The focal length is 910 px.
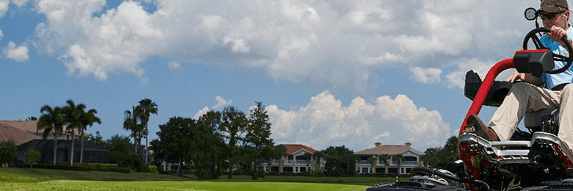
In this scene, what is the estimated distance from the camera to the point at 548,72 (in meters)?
8.18

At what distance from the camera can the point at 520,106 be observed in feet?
28.2

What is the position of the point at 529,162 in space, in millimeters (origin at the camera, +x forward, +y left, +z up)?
(8076, -2191, -607)

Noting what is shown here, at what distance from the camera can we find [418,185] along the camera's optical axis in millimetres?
8437

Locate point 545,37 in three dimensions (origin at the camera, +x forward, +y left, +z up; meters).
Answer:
(9.31, -2.69, 0.60)

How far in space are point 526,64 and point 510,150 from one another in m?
0.81

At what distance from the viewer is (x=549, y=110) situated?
8639 millimetres

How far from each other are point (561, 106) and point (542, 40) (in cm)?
136

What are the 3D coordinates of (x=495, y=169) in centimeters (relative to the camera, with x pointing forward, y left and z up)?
(851, -198, -70)

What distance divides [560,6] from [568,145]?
171 cm

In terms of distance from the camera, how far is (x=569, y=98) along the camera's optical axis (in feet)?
26.9

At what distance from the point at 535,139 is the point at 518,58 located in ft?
2.75

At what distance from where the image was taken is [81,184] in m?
31.8

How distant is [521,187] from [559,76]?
1.21 meters

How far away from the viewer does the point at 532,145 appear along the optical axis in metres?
7.95

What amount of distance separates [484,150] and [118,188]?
19.3 m

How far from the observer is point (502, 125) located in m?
8.34

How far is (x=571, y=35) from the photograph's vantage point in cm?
890
